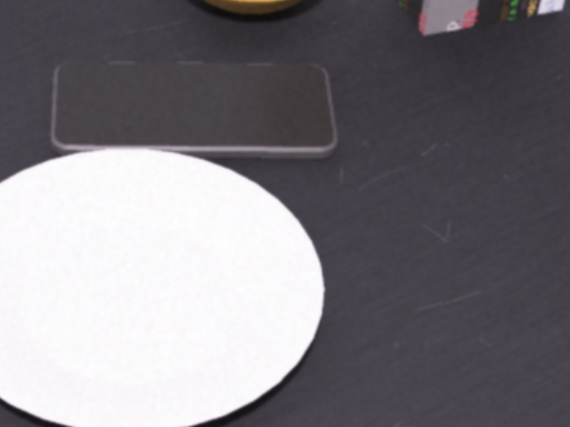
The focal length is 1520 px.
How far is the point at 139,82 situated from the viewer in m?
0.866

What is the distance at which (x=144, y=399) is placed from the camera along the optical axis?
69.7cm

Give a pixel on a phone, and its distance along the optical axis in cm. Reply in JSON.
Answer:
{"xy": [193, 109], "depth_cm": 85.2}

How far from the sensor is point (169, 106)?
33.57 inches

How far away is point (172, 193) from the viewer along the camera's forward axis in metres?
0.796

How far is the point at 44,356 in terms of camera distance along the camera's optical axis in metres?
0.718

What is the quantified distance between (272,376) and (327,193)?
0.151 metres

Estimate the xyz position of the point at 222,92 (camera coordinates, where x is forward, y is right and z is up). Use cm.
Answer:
(86.5, -3.6, 6.8)

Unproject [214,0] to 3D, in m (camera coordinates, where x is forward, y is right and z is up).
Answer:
(0.907, -0.042, 0.126)

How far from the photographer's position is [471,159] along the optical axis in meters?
0.852

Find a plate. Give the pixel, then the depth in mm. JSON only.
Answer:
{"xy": [128, 290], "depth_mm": 754}

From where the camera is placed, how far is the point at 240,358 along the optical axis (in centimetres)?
72.0

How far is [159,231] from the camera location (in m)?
0.786
